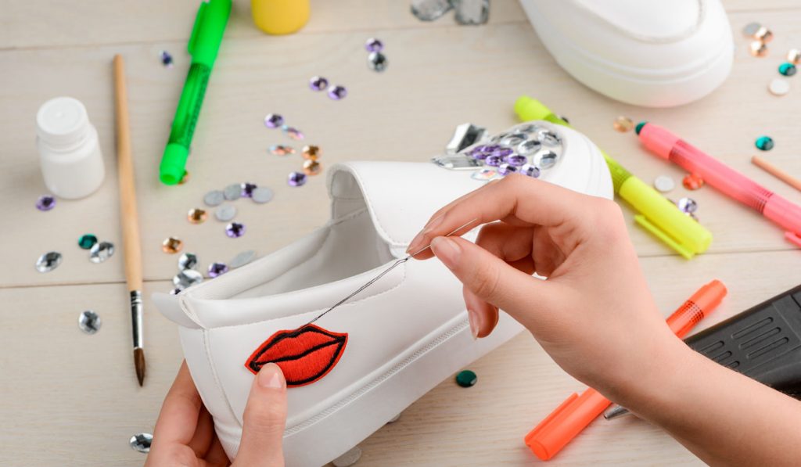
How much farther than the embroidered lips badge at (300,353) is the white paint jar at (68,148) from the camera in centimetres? Around 11.2 cm.
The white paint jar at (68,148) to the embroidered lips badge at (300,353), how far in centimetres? Around 20.4 cm.
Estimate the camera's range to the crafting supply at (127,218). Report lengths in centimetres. Around 75.9 cm.
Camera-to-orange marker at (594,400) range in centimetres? Around 68.8 cm.
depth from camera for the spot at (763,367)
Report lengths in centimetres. Around 68.0 cm.
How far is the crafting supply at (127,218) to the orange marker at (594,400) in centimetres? Around 27.6 cm.
